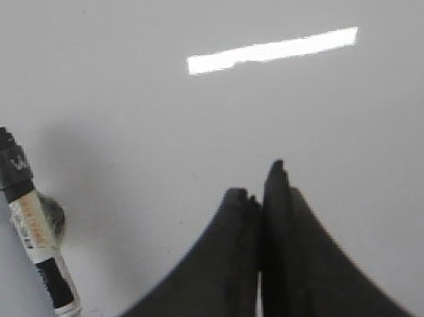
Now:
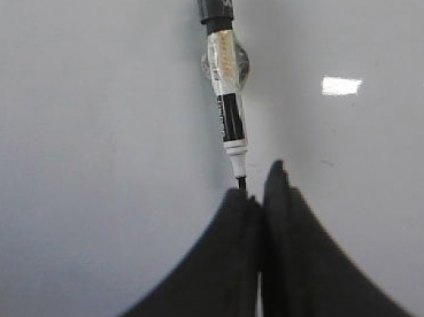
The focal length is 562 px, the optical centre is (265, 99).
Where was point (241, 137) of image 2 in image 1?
[71, 299]
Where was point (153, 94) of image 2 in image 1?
out of view
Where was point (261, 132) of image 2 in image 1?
[94, 275]
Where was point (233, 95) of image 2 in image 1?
[52, 260]
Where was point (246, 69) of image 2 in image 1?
[61, 220]
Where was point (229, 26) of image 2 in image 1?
[29, 189]
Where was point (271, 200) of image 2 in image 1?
on the gripper
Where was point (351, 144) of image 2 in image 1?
hidden
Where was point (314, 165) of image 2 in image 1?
hidden
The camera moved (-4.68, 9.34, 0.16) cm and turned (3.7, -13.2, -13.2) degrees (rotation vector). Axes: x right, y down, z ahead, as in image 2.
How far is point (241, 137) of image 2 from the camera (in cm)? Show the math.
Match in image 1: (71, 299)
Lens distortion: small
Without the rotation = (71, 299) rotated by (-3.7, 13.2, 13.2) degrees = (162, 294)
Parallax in y = 294 - 137 = 157 px
Pixels from centre = 294 - 99 = 195 px
Depth = (focal length * move down - pixels from centre * move ahead) / parallax = (562 * 9.34 - 195 * 0.16) / 157 = (5249.08 - 31.2) / 157 = 5217.88 / 157 = 33.2 cm
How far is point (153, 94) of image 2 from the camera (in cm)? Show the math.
Match in image 1: out of view, so can't triangulate
Estimated depth ≈ 36.4 cm
